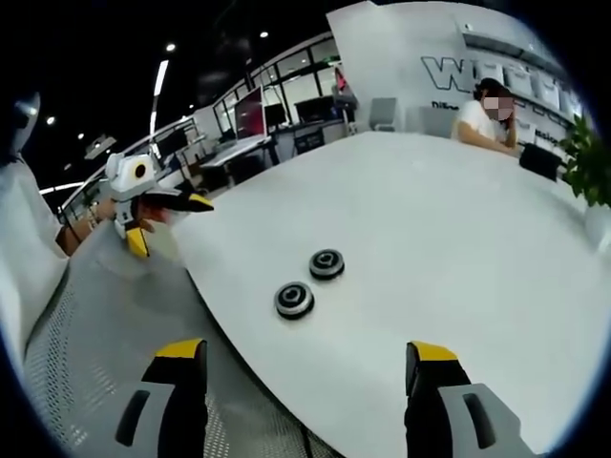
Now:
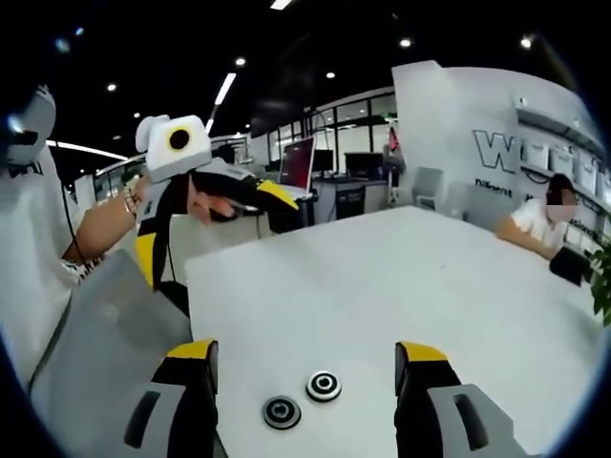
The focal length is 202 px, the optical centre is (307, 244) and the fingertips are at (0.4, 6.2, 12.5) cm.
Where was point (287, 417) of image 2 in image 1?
[299, 301]
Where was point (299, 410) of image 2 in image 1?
[310, 292]
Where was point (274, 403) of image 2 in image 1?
[284, 290]
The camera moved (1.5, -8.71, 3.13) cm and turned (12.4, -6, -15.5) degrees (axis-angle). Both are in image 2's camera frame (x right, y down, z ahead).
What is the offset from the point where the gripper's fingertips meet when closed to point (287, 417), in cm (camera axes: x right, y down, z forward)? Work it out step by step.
Same point in image 1: (299, 301)
Lens distortion: too large to triangulate
Estimated depth ≈ 15.6 cm
Right of the camera ≈ -2.1 cm
Down from the camera ≈ 18.6 cm
Offset = (right, down, depth) - fingertips = (-2.1, 18.6, 15.6) - (0.4, 6.2, 12.5) = (-2.5, 12.4, 3.1) cm
Is that point where the fingertips would close? no
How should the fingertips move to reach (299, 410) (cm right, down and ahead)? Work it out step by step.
Same point in image 1: (310, 292)
Lens distortion: too large to triangulate
Estimated depth ≈ 16.9 cm
Right of the camera ≈ -0.9 cm
Down from the camera ≈ 18.6 cm
Offset = (right, down, depth) - fingertips = (-0.9, 18.6, 16.9) - (0.4, 6.2, 12.5) = (-1.3, 12.4, 4.4) cm
Is that point where the fingertips would close? no
